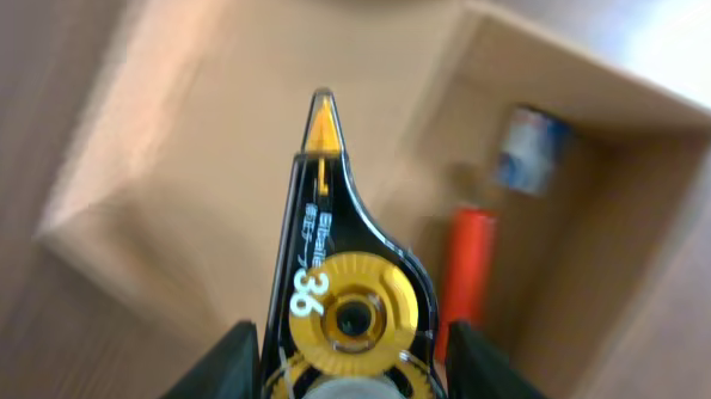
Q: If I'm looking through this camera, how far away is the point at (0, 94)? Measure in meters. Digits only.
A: 0.305
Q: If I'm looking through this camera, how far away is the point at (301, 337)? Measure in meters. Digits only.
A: 0.082
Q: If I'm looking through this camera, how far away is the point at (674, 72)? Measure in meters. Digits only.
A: 0.267
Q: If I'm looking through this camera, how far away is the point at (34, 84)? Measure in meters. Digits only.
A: 0.303
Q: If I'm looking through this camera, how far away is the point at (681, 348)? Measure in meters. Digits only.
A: 0.280
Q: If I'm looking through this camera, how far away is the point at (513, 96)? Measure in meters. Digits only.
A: 0.257
